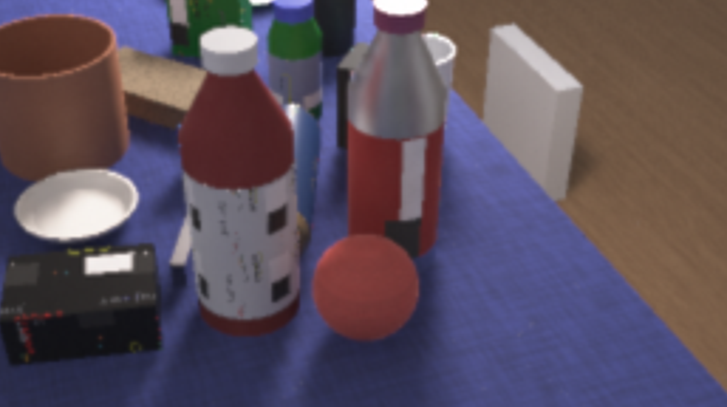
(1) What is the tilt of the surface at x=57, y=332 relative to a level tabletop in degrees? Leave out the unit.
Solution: 90
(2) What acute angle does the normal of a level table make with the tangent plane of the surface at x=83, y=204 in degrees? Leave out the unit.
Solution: 90
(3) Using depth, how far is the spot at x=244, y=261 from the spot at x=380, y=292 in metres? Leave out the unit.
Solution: 0.08
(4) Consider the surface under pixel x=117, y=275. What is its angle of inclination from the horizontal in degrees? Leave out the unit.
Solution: 0
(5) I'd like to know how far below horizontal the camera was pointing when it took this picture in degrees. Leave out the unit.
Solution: 35
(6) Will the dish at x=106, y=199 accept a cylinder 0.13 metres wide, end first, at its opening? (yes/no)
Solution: No
